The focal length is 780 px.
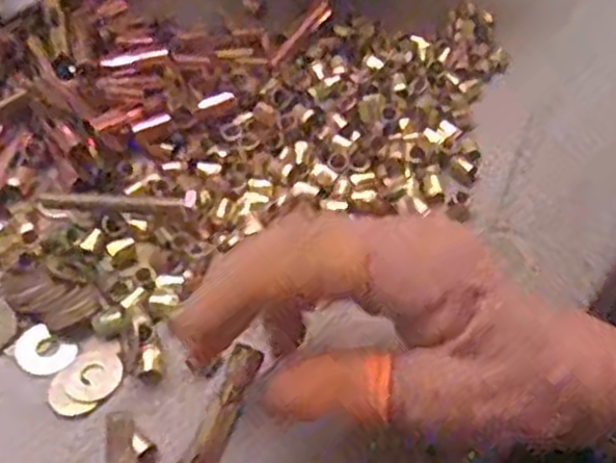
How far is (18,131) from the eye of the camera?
36.5 cm

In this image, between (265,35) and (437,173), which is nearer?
(437,173)

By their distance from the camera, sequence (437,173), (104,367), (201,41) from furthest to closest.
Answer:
(201,41) → (437,173) → (104,367)

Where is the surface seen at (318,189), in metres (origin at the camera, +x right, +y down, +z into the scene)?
(0.006, -0.018, 0.336)

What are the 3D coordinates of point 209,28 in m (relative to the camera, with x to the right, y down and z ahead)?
(-0.049, -0.105, 0.412)

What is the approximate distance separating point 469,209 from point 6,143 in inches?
8.10

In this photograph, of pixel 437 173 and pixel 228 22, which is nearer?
pixel 437 173

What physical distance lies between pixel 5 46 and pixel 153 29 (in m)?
0.068

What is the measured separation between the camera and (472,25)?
0.410 m

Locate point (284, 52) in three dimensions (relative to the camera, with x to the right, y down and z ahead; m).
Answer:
(-0.010, -0.090, 0.396)

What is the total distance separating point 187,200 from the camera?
1.085 feet

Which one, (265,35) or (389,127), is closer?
(389,127)

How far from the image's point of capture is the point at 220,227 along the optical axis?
0.332 metres

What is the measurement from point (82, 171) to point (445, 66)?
0.182m

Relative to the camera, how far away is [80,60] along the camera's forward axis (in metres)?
0.378

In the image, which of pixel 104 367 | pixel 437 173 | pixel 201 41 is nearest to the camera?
pixel 104 367

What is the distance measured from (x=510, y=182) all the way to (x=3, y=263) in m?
0.217

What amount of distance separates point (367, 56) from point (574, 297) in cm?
15.4

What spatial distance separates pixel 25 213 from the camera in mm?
343

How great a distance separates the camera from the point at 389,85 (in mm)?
373

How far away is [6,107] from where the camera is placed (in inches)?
14.53

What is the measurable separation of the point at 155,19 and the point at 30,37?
0.061 metres

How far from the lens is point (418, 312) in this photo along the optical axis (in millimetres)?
226
